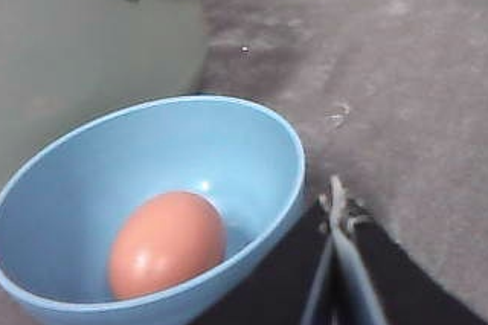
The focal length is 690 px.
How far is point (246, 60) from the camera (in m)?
0.454
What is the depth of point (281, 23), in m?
0.492
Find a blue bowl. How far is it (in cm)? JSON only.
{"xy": [69, 203], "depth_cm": 29.1}
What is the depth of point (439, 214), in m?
0.309
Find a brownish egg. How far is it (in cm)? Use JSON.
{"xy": [166, 241], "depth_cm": 26.2}
